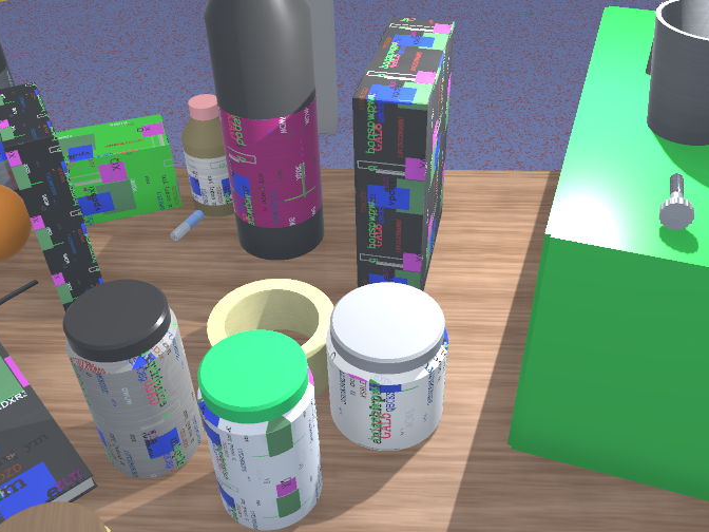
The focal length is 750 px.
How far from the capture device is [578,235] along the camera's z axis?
42.9 cm

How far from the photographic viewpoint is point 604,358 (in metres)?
0.472

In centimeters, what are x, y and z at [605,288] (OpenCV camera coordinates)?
(14.8, 1.3, 43.8)

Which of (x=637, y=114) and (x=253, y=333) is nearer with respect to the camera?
(x=253, y=333)

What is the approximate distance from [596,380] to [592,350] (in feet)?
0.087

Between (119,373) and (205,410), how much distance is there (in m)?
0.062

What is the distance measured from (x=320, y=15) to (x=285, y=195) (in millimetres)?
1478

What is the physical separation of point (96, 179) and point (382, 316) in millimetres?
381

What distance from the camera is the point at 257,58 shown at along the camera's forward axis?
0.599 meters

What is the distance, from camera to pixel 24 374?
2.059ft

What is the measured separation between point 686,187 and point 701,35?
0.402 feet

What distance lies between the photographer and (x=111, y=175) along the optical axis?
2.487 feet

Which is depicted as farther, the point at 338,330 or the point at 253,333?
the point at 338,330

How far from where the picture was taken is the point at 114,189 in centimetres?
76.9

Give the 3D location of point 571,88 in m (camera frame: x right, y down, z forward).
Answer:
(0.719, -0.590, 2.468)

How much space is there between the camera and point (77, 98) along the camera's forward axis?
2.481 metres

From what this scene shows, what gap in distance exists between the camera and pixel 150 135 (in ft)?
2.527

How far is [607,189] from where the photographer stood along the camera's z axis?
18.29 inches

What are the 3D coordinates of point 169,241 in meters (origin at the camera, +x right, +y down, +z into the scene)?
(-0.188, -0.025, 0.761)

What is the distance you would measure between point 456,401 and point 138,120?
452 mm
